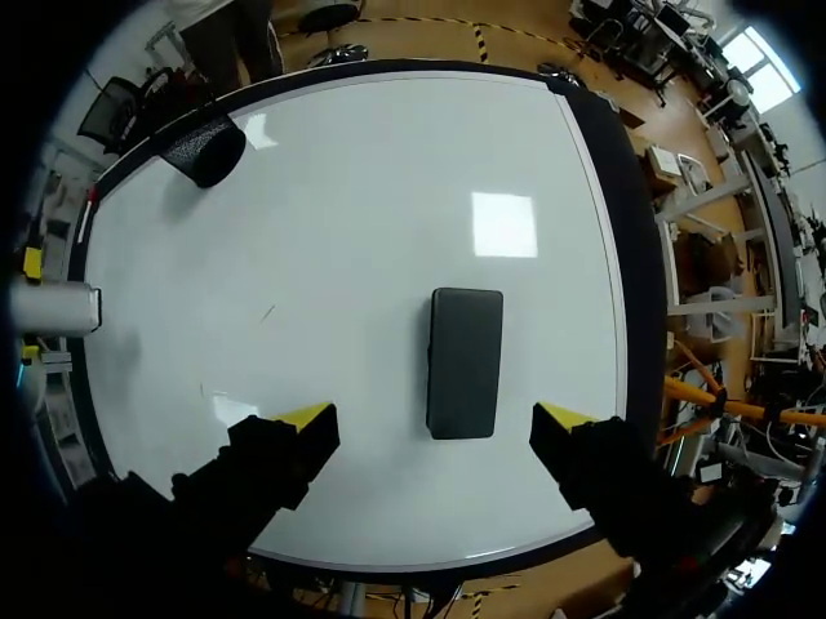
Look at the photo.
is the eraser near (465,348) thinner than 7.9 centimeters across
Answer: yep
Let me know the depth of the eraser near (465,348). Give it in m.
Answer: 0.18
